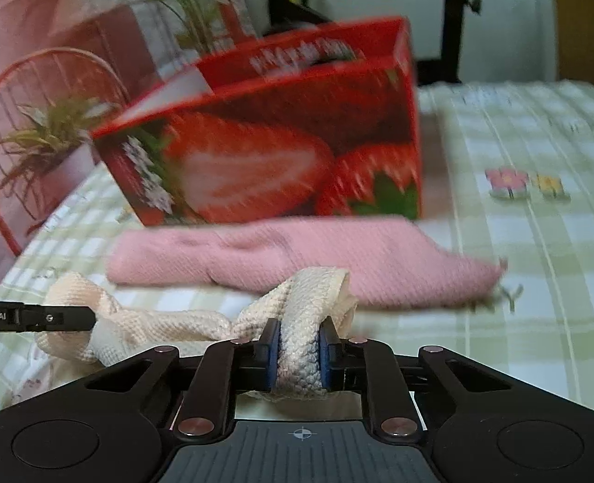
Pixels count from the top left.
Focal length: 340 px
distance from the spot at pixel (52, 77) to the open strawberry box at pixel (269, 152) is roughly 25.0 inches
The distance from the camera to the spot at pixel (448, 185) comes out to 11.0 inches.
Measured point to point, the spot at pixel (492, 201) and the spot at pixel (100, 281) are 15.3 inches apart.
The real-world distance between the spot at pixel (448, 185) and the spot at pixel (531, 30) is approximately 42.8 inches.
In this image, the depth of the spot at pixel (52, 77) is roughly 21.0 inches.
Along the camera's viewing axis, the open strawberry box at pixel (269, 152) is 10.1 inches out.
